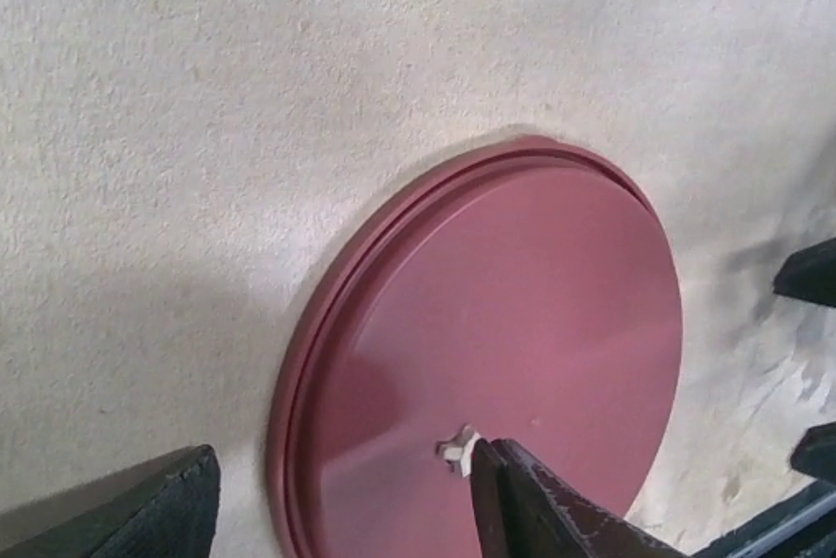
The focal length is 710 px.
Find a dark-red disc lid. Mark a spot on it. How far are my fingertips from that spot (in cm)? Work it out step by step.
Where the fingertips would meet: at (356, 446), depth ≈ 14.8 cm
Dark-red disc lid: at (492, 318), depth ≈ 17.4 cm
Forward = object depth - fingertip depth = 17.4 - 14.8 = 2.6 cm
Right of the fingertips ≈ 3.2 cm
Down from the fingertips ≈ -2.7 cm
Total distance = √(forward² + right² + down²) = √(2.6² + 3.2² + (-2.7)²) = 4.9 cm
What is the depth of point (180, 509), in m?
0.11
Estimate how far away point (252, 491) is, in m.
0.16
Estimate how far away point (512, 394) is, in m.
0.18
